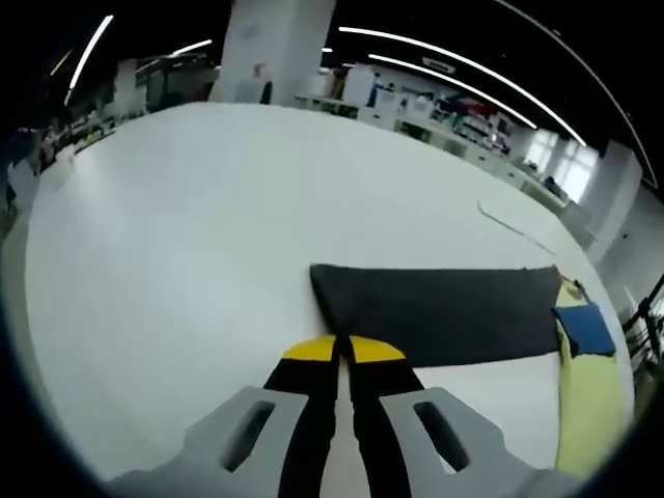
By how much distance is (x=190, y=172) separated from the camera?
27.6 centimetres

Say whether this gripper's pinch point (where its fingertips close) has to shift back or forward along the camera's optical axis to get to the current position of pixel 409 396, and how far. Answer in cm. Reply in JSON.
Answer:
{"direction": "back", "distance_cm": 6.8}

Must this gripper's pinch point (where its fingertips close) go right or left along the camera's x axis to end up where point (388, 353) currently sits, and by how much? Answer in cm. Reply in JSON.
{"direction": "right", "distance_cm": 2.4}

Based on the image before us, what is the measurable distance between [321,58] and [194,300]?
140.07 inches

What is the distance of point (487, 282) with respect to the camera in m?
0.217

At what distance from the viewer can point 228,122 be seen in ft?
1.843

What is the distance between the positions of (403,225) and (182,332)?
0.258 meters

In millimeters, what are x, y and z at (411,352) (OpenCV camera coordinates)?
(51, 79, 140)

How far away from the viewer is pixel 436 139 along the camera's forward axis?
4070 millimetres

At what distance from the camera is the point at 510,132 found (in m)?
3.604

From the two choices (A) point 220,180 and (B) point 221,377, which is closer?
(B) point 221,377

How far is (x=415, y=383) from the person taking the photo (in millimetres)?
64

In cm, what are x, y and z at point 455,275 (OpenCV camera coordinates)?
(12.4, 3.5, 21.4)

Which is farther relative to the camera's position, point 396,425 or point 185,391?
point 185,391

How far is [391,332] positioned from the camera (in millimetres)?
151

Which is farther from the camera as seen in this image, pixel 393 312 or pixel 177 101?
pixel 177 101

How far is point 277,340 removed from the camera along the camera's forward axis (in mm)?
130

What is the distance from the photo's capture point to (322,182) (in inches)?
12.51

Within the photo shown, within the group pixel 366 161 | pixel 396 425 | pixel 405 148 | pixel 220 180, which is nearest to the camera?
pixel 396 425

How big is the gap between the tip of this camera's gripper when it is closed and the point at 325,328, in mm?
25

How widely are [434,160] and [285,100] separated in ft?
7.708

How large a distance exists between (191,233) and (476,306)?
29.6 cm

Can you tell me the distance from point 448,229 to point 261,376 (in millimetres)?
290

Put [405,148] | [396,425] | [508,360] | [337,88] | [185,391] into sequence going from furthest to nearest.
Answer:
[337,88]
[405,148]
[508,360]
[185,391]
[396,425]

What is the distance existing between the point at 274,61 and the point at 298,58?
39.5 cm

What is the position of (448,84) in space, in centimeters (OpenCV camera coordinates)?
(308.9, -455.9, 453.4)

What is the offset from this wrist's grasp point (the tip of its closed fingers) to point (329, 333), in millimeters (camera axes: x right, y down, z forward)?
(-6, 12, 19)
